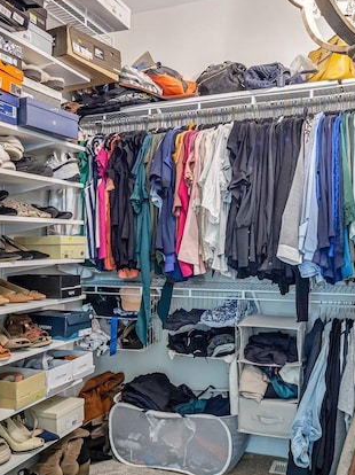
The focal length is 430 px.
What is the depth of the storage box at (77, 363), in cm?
226.2
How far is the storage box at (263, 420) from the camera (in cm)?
218.4
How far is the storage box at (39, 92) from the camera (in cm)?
202.9
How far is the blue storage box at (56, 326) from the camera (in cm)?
218.8
